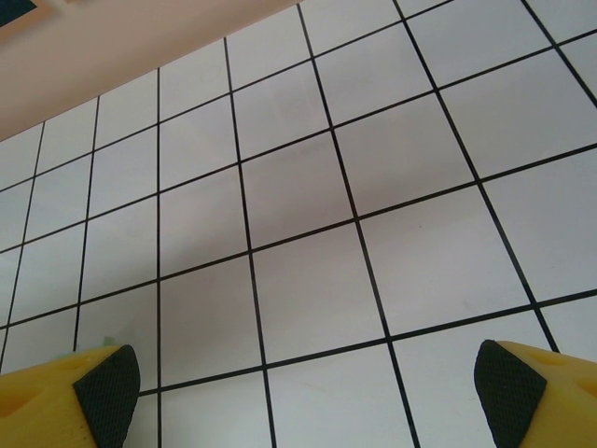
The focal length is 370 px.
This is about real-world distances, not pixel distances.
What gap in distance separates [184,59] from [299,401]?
16.89 inches

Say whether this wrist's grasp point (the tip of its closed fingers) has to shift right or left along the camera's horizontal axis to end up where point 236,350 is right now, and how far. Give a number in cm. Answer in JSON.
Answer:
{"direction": "left", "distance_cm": 5.3}

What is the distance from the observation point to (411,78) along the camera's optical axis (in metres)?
0.35

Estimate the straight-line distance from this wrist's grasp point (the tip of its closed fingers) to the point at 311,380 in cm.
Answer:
20.0

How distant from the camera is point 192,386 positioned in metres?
0.30

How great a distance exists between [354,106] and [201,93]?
19.3 centimetres

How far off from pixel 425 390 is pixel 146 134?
1.317 ft

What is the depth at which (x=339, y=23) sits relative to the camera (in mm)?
405

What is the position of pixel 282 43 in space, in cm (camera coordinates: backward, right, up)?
(-42.4, -1.9, 21.3)

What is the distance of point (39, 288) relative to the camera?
40.9 cm

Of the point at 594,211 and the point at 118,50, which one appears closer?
the point at 594,211

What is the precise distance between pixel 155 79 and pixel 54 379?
485 mm

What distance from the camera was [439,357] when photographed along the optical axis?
0.829 ft

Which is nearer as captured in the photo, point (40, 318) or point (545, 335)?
point (545, 335)

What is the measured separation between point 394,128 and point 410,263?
5.02 inches

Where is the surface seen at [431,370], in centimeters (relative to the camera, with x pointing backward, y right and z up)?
(-25.2, 9.2, -9.8)

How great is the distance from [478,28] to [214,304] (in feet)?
1.16

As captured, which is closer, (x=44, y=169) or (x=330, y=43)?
(x=330, y=43)

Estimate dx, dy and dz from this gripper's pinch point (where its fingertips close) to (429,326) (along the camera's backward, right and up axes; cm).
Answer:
(-17.0, 9.2, -3.6)

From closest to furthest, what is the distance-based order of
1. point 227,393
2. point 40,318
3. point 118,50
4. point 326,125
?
point 227,393 < point 326,125 < point 40,318 < point 118,50

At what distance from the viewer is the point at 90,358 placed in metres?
0.08

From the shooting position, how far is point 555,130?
284mm

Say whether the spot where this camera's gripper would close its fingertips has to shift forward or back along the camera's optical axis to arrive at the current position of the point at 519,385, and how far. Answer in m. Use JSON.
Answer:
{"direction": "back", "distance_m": 0.018}

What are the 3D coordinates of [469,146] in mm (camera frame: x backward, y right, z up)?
(-303, 142, 68)

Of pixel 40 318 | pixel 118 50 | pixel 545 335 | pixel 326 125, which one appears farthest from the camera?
pixel 118 50

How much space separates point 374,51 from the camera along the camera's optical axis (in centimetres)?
37.4

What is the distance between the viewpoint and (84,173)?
459 mm
